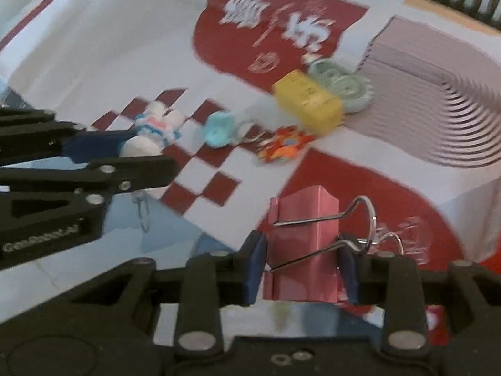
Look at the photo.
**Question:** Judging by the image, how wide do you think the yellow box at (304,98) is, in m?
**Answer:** 0.040 meters

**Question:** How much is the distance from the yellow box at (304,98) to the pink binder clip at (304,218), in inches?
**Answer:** 9.4 inches

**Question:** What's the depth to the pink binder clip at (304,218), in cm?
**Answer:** 13.7 centimeters

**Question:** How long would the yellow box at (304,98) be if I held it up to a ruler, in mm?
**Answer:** 80 millimeters

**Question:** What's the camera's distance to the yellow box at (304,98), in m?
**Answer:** 0.361 meters

